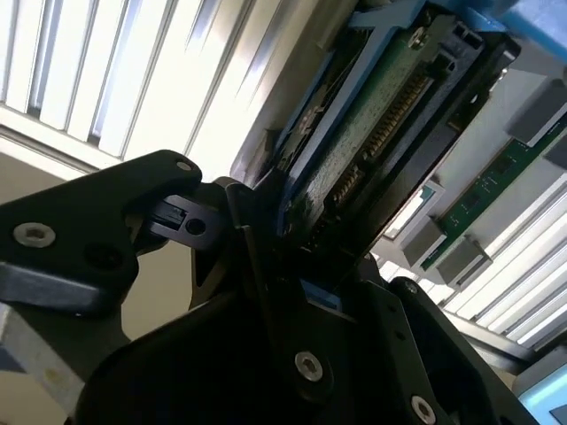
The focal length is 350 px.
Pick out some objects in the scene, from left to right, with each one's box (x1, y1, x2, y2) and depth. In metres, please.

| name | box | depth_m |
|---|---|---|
| blue plastic part | [277, 0, 424, 234] | 0.122 |
| green circuit board | [287, 16, 454, 230] | 0.102 |
| green circuit board | [421, 114, 567, 270] | 0.225 |
| blue plastic part | [519, 365, 567, 425] | 0.317 |

